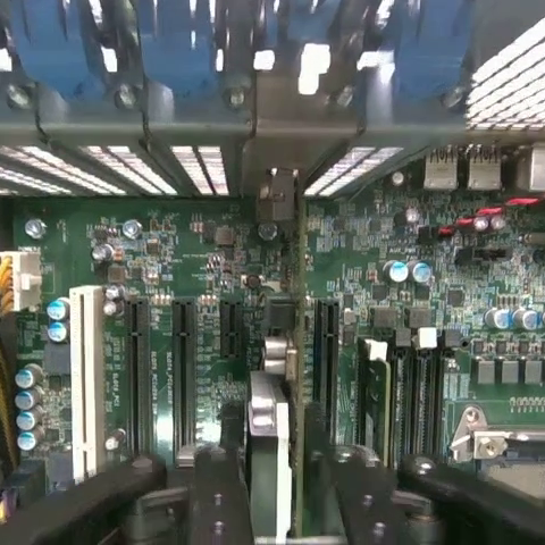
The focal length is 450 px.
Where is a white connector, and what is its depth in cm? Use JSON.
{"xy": [26, 261], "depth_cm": 18.0}
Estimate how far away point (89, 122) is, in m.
0.09
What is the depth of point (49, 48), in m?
0.07
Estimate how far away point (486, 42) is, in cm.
9.1
